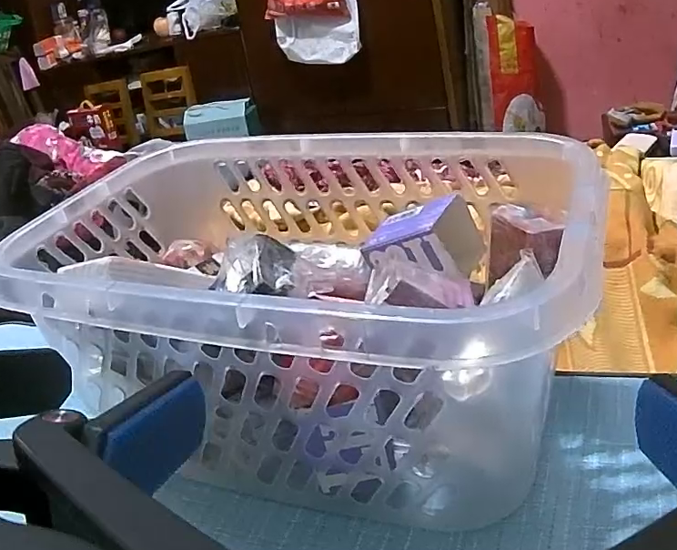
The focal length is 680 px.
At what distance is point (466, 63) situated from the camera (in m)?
2.488

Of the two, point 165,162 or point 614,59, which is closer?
point 165,162

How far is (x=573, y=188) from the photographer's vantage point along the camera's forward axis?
30.5 centimetres

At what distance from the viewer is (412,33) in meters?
2.339

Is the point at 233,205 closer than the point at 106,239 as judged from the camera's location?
No

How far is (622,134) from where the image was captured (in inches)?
59.90

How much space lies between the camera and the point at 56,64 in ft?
9.808

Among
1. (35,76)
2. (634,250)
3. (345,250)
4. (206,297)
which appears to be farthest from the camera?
(35,76)

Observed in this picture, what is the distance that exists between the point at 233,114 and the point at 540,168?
240.6 cm

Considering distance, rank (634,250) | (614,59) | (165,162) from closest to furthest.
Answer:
1. (165,162)
2. (634,250)
3. (614,59)

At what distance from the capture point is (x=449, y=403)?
244 millimetres

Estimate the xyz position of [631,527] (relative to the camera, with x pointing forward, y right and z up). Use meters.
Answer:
(0.268, 0.126, -0.115)

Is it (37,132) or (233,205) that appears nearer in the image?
(233,205)

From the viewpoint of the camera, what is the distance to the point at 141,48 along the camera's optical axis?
2.842 metres

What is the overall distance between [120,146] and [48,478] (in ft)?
9.661

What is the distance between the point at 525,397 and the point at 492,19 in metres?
2.410

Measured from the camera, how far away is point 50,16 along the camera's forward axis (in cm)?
302.1

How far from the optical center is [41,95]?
120.68 inches

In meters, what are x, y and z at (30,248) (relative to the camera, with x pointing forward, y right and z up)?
(0.344, -0.169, 0.012)

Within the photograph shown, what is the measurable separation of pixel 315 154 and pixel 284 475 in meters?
0.195

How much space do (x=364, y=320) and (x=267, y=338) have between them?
0.037 meters

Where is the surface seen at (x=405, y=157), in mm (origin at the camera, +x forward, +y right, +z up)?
(386, 38, 67)

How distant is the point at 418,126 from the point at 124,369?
230.6 centimetres
